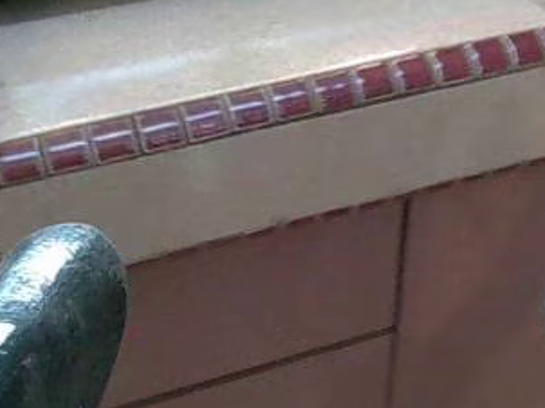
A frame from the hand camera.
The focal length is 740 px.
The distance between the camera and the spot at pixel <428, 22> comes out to 0.37m.
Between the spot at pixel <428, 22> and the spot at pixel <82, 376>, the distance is 0.32m.
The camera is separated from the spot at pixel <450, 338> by 0.58m.
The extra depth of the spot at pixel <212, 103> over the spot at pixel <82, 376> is 0.24m.
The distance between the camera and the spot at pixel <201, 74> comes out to 0.34m.
